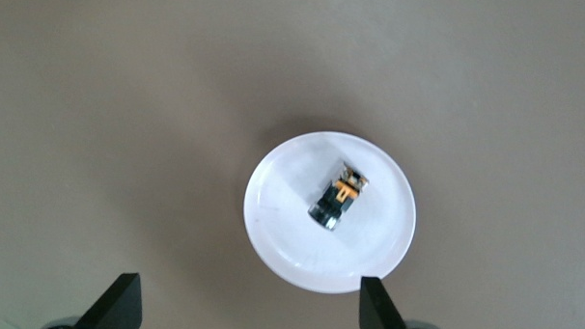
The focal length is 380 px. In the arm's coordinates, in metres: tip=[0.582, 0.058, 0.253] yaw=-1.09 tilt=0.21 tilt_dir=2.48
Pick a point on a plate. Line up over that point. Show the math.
Plate: pixel (286, 230)
Going straight down, the gripper lands at: (310, 157)
Offset right in the picture ≈ -0.027 m
Offset up in the picture ≈ -0.088 m
Picture right, in the arm's axes = (cos(yaw), sin(yaw)) = (cos(-1.09), sin(-1.09)) = (0.462, -0.887)
Picture up, in the arm's axes = (-sin(yaw), cos(yaw)) = (0.887, 0.462)
Move = offset right × picture right + offset up × picture up = -0.027 × (0.462, -0.887) + (-0.088) × (0.887, 0.462) = (-0.091, -0.017) m
New position = tip + move = (0.582, 0.058) + (-0.091, -0.017) = (0.491, 0.041) m
Length of the move = √((-0.091)² + (-0.017)²) = 0.093 m
Already lined up (within 0.02 m)? 0.093 ≥ 0.02, so no
